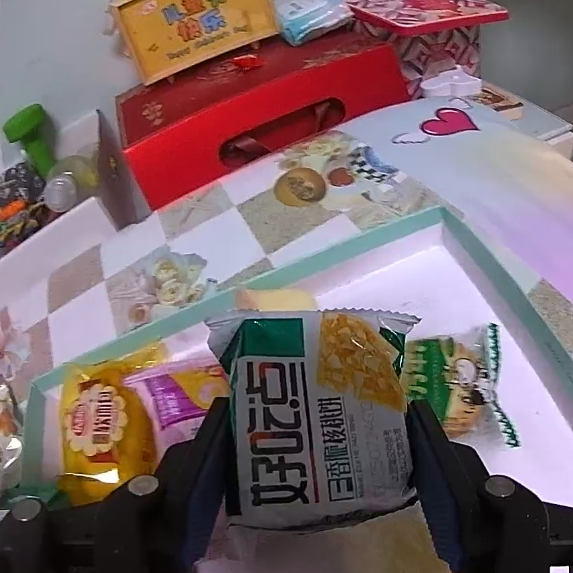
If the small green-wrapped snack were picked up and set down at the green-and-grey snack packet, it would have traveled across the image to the left.
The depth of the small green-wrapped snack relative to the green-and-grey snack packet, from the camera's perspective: farther.
